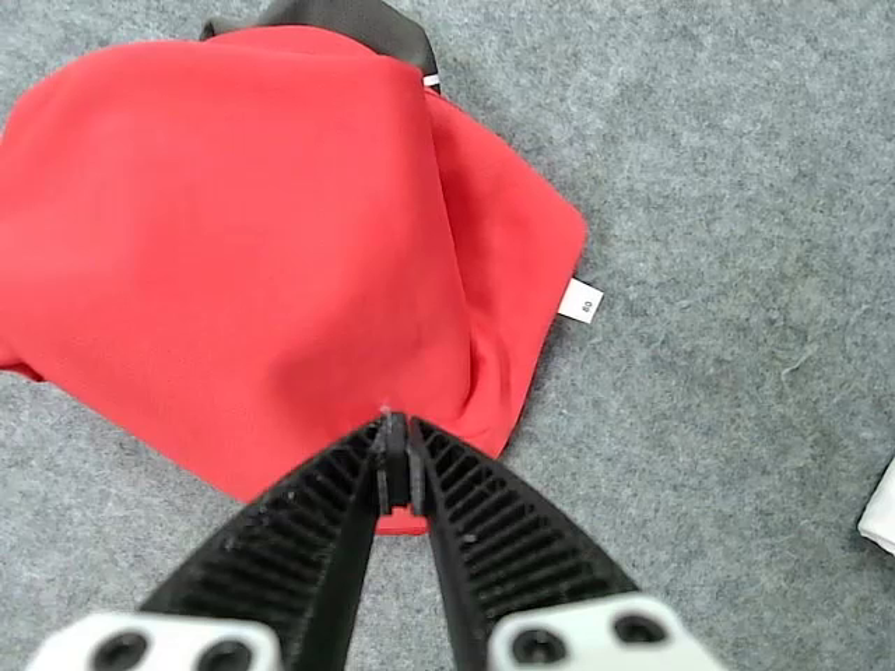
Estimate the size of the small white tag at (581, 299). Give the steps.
Actual size ≈ 1.5 cm
Edges: (572, 318), (588, 286)
Size in pixels = √((588 - 572)² + (318 - 286)²) = 36 px
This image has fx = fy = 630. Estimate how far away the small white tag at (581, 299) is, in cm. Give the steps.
Distance = focal length · actual size / size in pixels = 630 · 1.5 / 36 = 26.2 cm
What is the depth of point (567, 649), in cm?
7.1
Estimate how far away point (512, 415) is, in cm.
26.0
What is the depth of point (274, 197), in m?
0.20
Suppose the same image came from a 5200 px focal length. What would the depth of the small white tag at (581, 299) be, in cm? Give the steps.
Distance = focal length · actual size / size in pixels = 5200 · 1.5 / 36 = 216.7 cm
